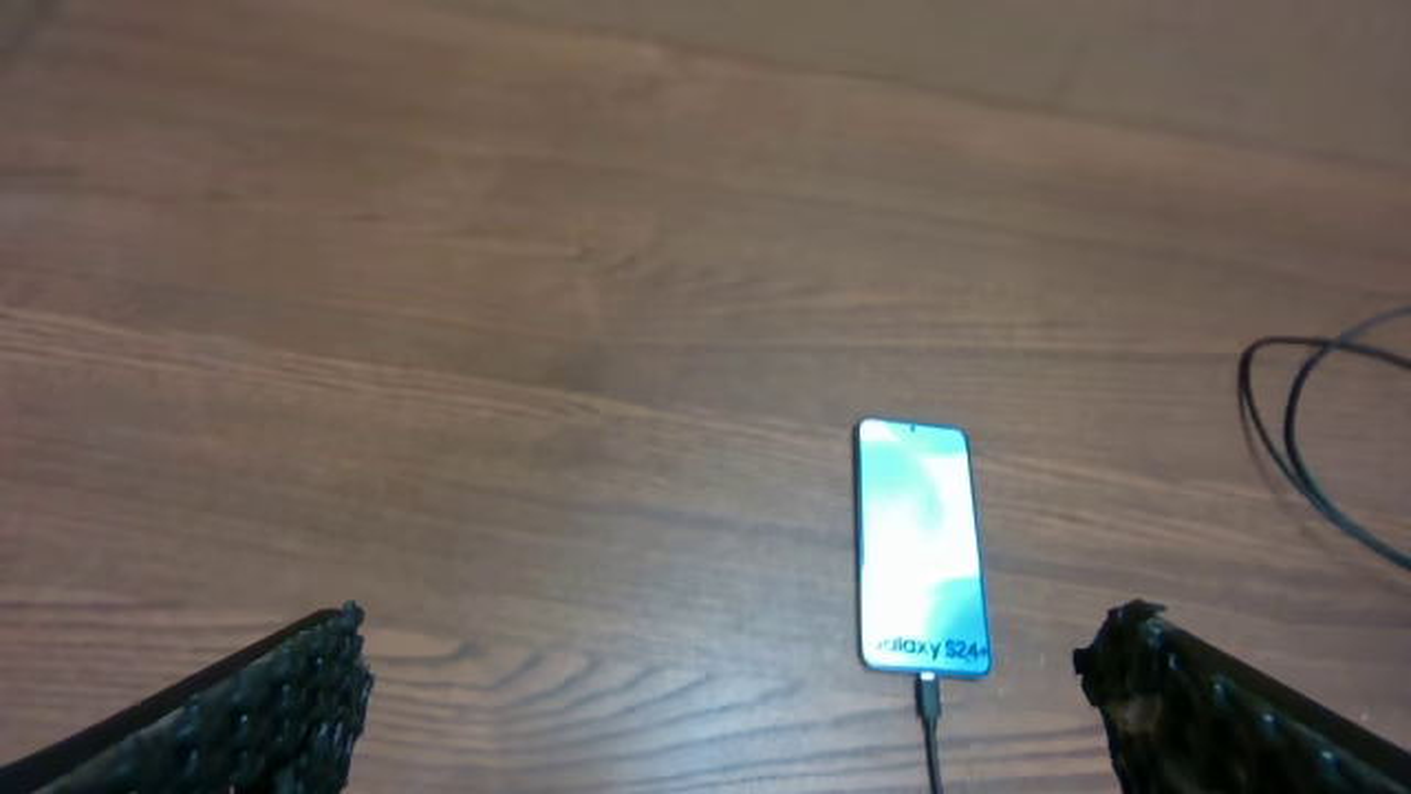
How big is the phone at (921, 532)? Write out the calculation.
Real span: about 15.4 cm
Endpoints: (918, 425), (926, 672)
Span in the image = sqrt((926 - 918)^2 + (672 - 425)^2) = 247 px
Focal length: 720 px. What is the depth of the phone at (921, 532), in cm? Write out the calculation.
Distance from the camera = focal length * real span / span in the image = 720 * 15.4 / 247 = 44.9 cm
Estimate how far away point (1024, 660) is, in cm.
41.7
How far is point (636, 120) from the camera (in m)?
0.598
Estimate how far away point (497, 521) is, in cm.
42.2
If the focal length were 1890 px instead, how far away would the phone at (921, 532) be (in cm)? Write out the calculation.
Distance from the camera = focal length * real span / span in the image = 1890 * 15.4 / 247 = 117.8 cm
